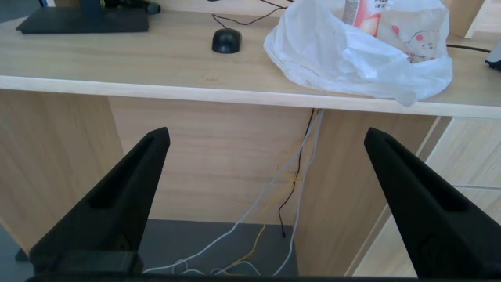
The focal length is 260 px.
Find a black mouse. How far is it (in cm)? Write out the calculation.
Location: (227, 40)
Opposite edges: (213, 41), (241, 41)
Span in the image = 241 - 213 = 28 px
True span: about 4.9 cm
Distance = focal length * true span / span in the image = 260 * 4.9 / 28 = 45.5 cm
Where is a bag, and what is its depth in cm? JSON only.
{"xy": [394, 66], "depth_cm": 26.2}
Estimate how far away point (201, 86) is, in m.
0.344
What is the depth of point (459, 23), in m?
0.654
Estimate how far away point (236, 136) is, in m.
0.915
